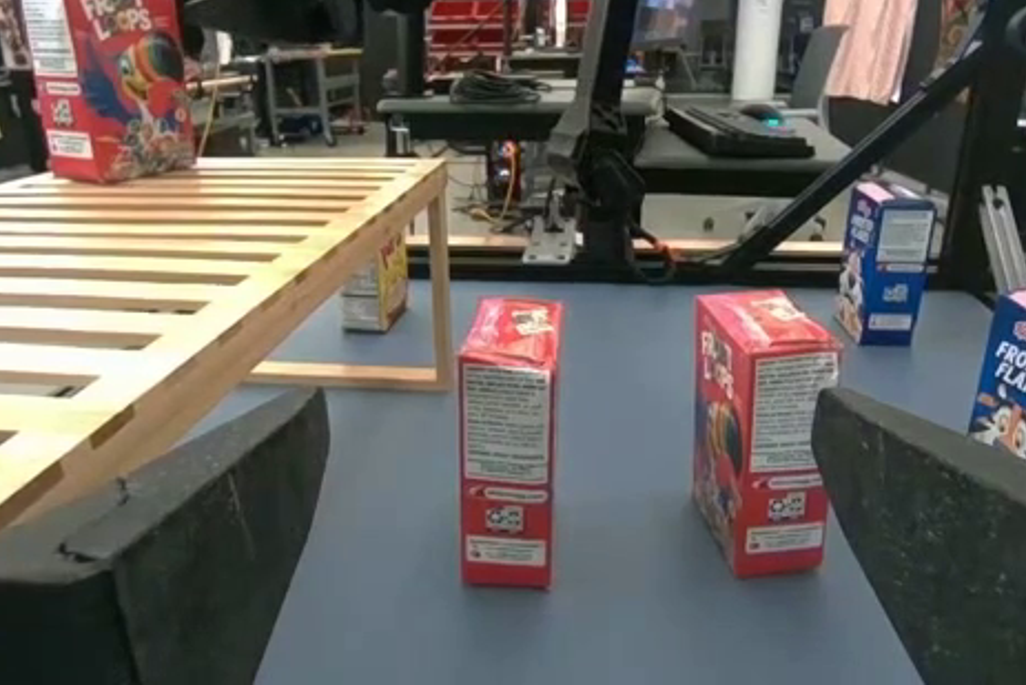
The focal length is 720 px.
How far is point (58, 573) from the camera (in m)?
0.055
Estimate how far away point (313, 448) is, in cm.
9.9
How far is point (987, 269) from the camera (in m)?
0.695
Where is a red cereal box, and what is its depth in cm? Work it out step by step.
Pixel: (100, 9)
Endpoints: (36, 76), (183, 56)
Size in pixels = √((183 - 36)² + (76 - 56)²) = 148 px
True size ≈ 8.5 cm
Depth = focal length × true size / size in pixels = 720 × 8.5 / 148 = 41.4 cm
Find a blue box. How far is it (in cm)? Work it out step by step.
Pixel: (889, 211)
Endpoints: (873, 344), (895, 186)
Size in pixels = √((895 - 873)² + (344 - 186)²) = 160 px
True size ≈ 13.0 cm
Depth = focal length × true size / size in pixels = 720 × 13.0 / 160 = 58.5 cm
